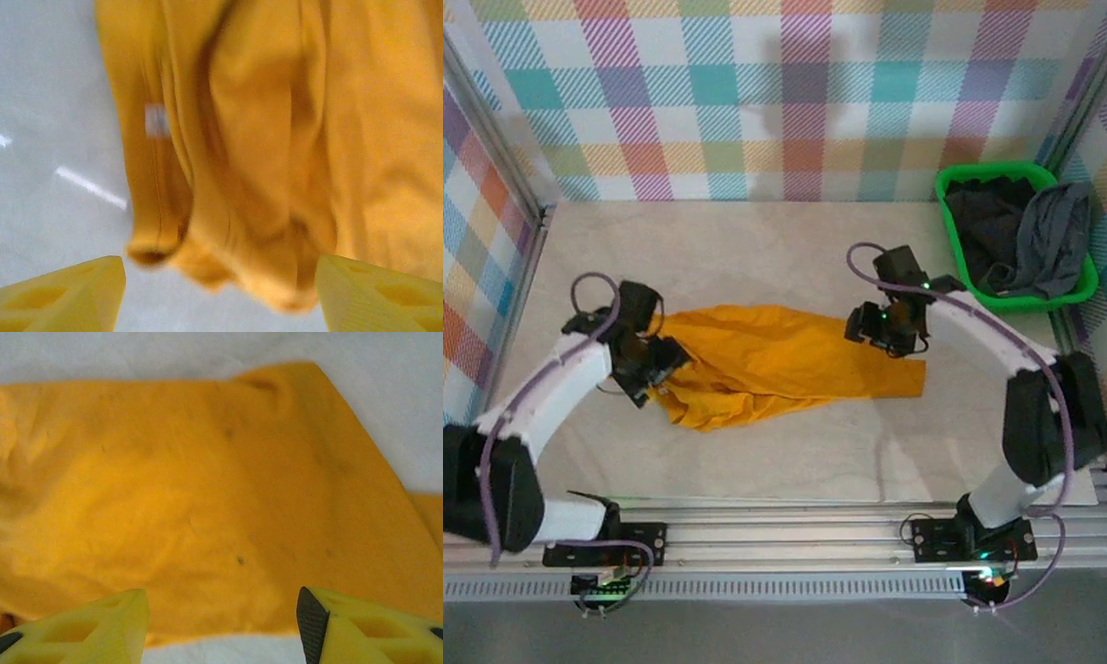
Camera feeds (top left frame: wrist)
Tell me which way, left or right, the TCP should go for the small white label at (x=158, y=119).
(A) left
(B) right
A
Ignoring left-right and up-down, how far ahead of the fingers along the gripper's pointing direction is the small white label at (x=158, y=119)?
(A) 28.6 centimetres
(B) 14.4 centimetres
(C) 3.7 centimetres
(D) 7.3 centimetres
D
